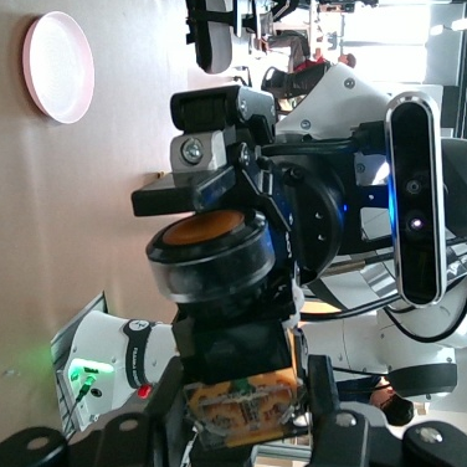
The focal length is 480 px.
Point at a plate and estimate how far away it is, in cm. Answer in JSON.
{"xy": [57, 55], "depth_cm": 80.7}
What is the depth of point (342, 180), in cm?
22.7
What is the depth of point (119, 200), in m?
1.080
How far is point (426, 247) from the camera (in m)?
0.197
